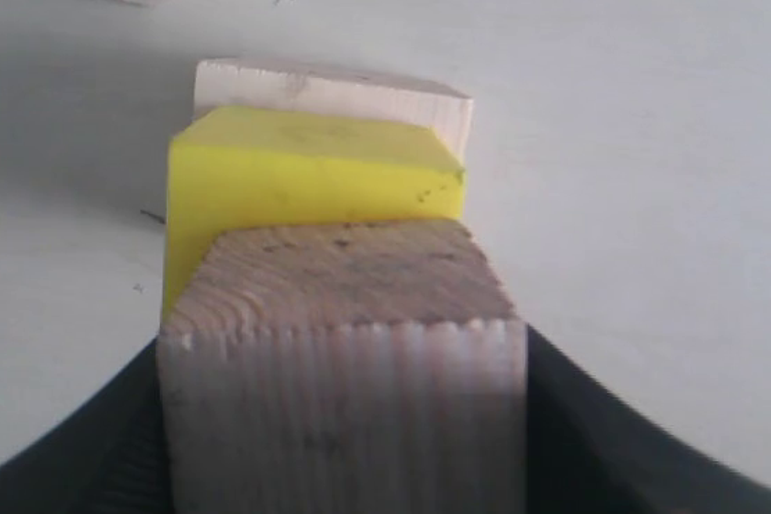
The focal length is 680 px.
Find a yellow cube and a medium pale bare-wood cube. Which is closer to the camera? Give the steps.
Yellow cube: at (246, 168), depth: about 14.0 cm
Medium pale bare-wood cube: at (342, 363), depth: about 8.9 cm
Depths: 8.9 < 14.0
Answer: medium pale bare-wood cube
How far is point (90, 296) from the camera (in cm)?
29.9
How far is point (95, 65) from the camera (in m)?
0.28
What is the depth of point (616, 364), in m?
0.29
